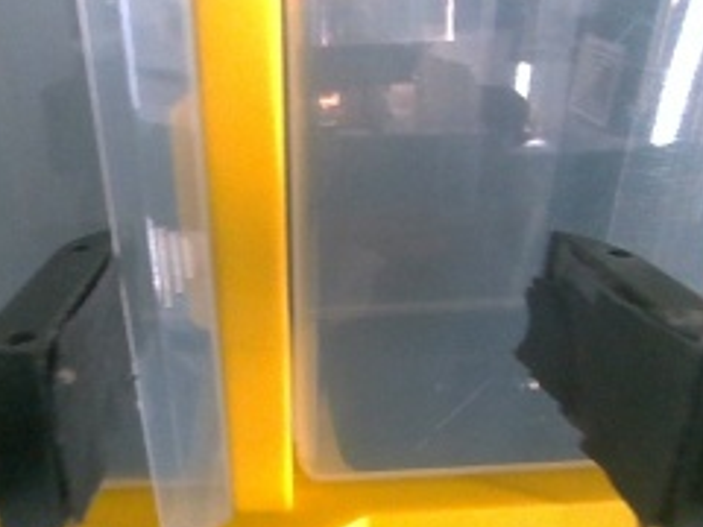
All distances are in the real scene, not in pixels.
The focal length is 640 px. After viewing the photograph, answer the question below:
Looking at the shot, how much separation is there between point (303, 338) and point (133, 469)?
0.041 meters

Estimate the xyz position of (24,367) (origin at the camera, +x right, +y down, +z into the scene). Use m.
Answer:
(-0.034, 0.011, 0.063)

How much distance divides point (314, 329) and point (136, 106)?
0.179 ft

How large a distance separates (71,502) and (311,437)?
6.0cm

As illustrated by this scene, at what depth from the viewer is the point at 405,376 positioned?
126 millimetres

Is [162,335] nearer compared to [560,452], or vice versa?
[162,335]

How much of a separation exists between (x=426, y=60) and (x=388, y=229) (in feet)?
0.098

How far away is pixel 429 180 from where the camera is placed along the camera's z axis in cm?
10.3

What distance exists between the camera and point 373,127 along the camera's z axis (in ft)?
0.354

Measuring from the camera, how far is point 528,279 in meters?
0.100

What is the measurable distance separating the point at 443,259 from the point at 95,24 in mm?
63

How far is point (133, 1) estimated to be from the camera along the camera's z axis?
7.9cm

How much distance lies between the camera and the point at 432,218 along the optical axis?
110 mm

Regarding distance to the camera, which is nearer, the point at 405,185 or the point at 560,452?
the point at 405,185

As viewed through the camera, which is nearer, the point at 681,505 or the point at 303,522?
the point at 681,505

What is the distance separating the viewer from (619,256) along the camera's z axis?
0.092 metres

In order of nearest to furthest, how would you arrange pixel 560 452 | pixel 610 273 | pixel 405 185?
pixel 610 273 < pixel 405 185 < pixel 560 452

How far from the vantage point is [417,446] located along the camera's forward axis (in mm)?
129

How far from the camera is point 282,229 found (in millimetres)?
99

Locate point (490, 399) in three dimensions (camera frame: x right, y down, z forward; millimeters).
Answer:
(25, 25, 122)

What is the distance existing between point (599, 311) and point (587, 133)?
2.4 centimetres

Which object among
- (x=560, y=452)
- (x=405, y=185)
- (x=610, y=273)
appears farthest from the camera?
(x=560, y=452)

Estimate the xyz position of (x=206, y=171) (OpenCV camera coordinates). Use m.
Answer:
(-0.022, -0.014, 0.093)
